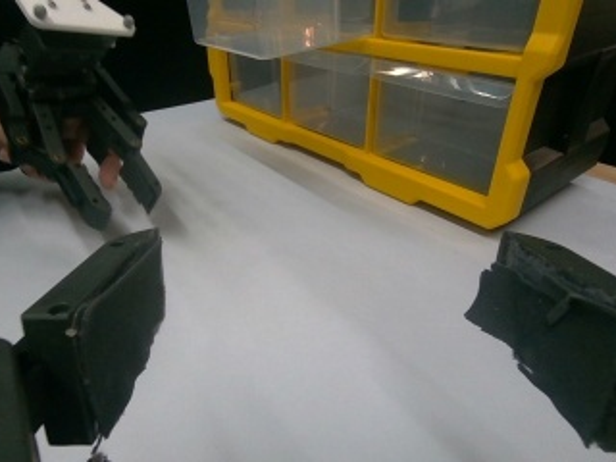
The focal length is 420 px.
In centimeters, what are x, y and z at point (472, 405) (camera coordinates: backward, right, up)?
(-18.9, 7.3, -7.7)

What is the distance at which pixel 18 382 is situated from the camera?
0.176 feet

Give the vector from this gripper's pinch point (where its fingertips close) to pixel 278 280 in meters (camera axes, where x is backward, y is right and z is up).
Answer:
(-0.153, -0.022, -0.025)

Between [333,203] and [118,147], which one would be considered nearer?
[118,147]

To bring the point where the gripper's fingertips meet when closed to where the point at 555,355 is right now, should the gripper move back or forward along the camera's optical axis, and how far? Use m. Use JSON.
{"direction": "back", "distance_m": 0.030}

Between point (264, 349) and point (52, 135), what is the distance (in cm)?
18.8

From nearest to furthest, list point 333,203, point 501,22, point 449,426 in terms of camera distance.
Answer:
point 449,426, point 501,22, point 333,203

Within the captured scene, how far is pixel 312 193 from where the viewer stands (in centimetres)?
36.8

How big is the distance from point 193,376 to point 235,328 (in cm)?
3.7

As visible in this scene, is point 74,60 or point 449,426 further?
point 74,60

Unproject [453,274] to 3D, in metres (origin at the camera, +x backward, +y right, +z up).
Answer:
(-0.269, 0.091, -0.027)

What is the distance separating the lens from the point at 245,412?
185 mm

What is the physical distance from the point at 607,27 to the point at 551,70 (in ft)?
0.20

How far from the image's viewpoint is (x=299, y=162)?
0.43 m

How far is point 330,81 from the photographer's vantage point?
1.270 feet

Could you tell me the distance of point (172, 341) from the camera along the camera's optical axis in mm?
221

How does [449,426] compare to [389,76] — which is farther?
[389,76]

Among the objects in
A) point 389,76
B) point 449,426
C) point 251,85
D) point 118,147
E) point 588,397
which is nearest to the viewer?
point 588,397

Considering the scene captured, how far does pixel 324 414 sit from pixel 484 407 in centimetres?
7.1

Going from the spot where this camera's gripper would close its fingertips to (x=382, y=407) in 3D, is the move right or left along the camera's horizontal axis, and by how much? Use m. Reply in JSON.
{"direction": "right", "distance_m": 0.031}

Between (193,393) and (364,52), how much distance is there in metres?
0.28

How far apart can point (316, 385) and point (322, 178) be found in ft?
0.76

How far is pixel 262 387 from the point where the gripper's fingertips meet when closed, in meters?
0.11

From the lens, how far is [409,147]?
1.127 feet

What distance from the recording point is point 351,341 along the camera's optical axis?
22.1cm

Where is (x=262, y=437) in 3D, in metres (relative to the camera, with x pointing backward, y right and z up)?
(-0.175, -0.019, -0.087)

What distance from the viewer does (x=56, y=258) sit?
11.29 inches
